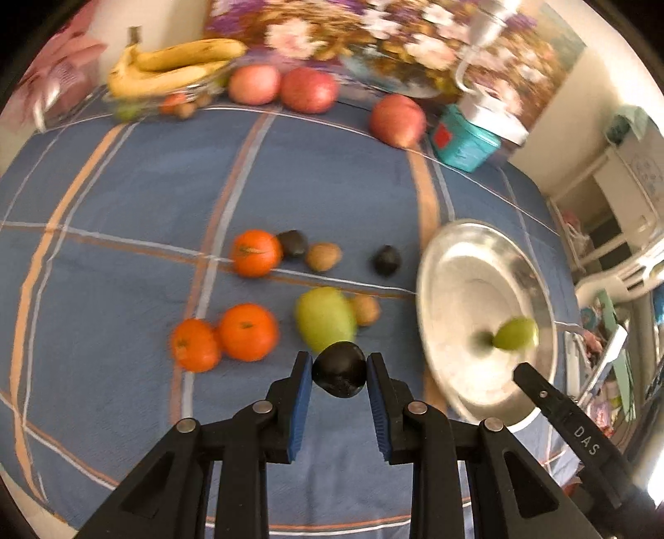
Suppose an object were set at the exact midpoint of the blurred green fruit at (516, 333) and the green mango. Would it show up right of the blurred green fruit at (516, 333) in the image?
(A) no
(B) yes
(A) no
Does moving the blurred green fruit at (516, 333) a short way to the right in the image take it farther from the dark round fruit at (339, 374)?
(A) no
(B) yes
(B) yes
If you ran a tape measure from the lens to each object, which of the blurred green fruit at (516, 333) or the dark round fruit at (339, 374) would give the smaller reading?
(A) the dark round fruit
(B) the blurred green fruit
(A) the dark round fruit
